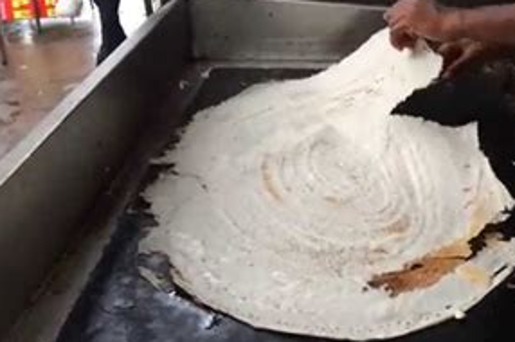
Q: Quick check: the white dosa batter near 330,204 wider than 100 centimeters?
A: No.
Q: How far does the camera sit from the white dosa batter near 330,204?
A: That's 1827 millimeters.
